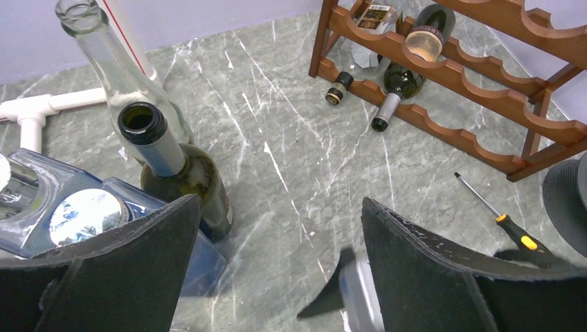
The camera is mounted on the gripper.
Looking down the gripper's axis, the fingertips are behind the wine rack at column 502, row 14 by 28 cm.
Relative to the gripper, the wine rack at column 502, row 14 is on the right.
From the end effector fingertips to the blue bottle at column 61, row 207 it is 11 cm.
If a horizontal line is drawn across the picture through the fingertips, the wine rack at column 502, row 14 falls above it.
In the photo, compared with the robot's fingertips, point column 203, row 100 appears higher.
